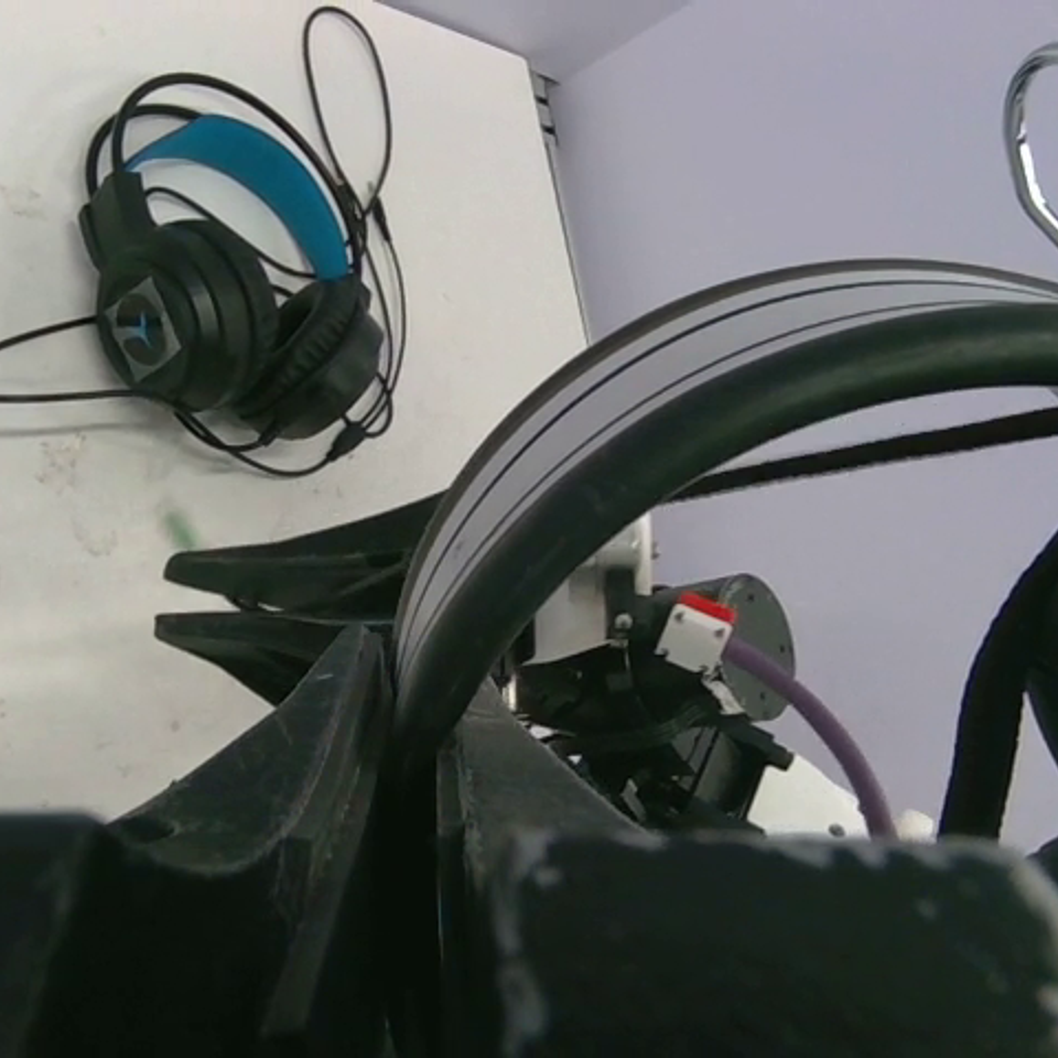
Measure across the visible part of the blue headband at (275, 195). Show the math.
Actual size ≈ 12.3 cm
Endpoints: (167, 134), (341, 233)
Apparent size = √((341 - 167)² + (233 - 134)²) = 200 px
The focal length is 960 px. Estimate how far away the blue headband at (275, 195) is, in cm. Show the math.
Distance from the camera = focal length · actual size / apparent size = 960 · 12.3 / 200 = 59.0 cm
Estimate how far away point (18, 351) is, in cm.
50.5
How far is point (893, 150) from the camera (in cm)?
74.7
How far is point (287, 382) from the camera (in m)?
0.53
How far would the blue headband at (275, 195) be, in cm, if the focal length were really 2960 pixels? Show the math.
Distance from the camera = focal length · actual size / apparent size = 2960 · 12.3 / 200 = 182.0 cm
